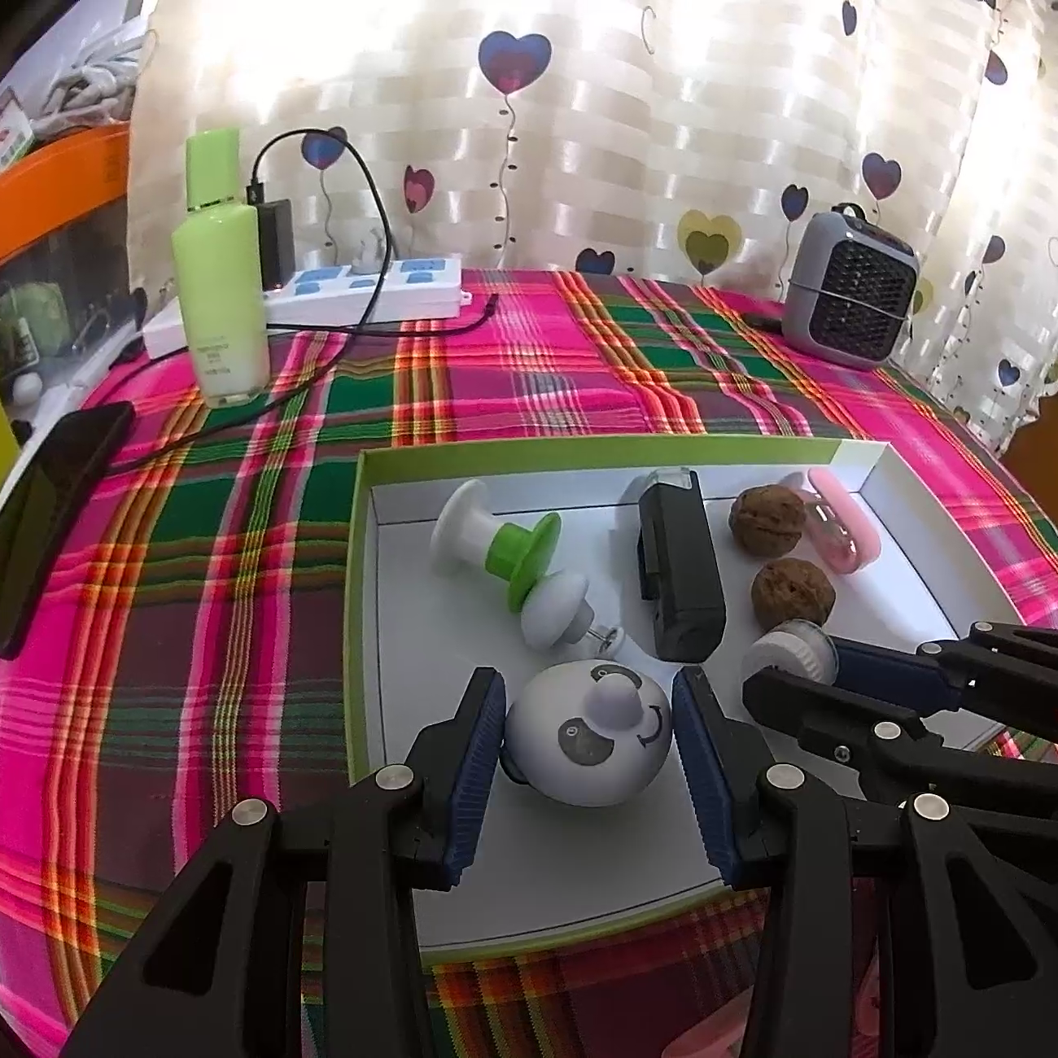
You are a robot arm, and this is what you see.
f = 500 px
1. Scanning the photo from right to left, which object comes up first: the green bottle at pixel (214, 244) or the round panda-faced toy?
the round panda-faced toy
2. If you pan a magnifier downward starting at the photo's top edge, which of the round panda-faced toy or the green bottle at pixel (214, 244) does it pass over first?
the green bottle
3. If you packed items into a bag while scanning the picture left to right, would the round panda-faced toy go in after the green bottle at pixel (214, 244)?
yes
